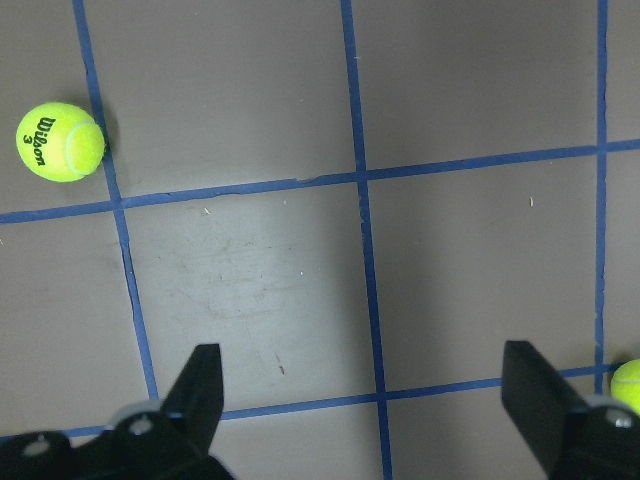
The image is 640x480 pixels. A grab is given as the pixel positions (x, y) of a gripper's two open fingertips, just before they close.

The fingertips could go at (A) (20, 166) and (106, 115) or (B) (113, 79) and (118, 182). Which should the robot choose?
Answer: A

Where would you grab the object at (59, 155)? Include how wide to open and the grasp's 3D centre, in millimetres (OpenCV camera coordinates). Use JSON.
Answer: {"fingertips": [[61, 90], [70, 192]], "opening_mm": 87, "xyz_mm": [-227, -83, 404]}

